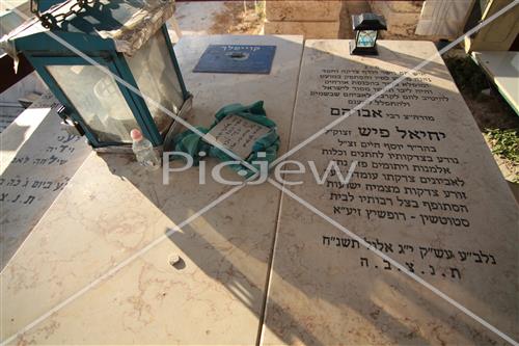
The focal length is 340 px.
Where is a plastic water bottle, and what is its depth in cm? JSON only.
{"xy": [144, 151], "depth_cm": 97.3}
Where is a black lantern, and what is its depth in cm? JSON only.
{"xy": [366, 33], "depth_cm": 129.3}
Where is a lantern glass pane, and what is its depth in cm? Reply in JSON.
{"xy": [157, 79], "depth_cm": 97.4}
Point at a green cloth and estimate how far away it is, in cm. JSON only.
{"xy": [212, 151], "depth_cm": 97.6}
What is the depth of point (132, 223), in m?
0.88
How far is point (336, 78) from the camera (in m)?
1.24
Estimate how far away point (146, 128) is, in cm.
93.8
